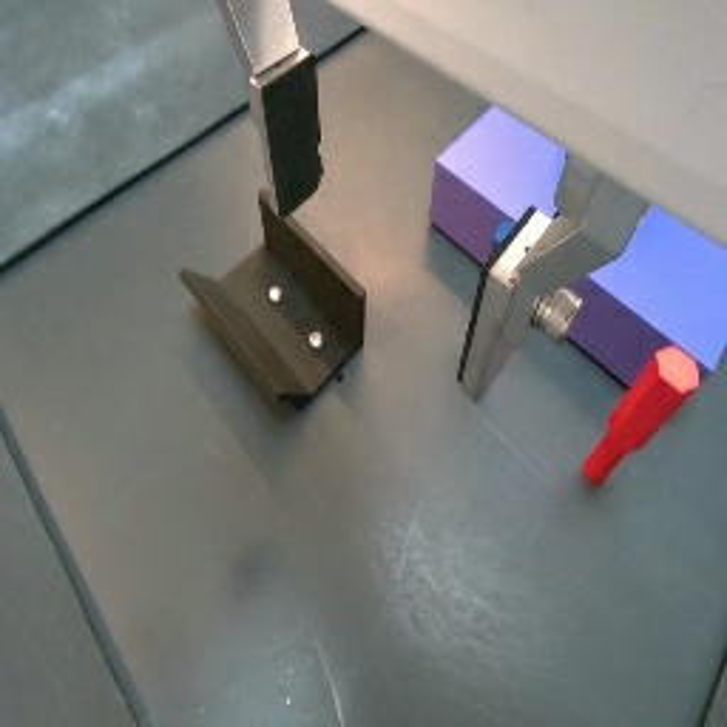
- Someone behind the camera is looking at the fixture. Which way should they turn their head to see the red peg, left or right?
[a] left
[b] right
- [b]
- Always grabbing the rightmost remaining item in view, which of the fixture or the red peg gets picked second?
[a] the red peg
[b] the fixture
- [b]
- For which would a laser rangefinder at the camera measure a longer light flight time: the red peg or the fixture?
[a] the fixture
[b] the red peg
- [a]
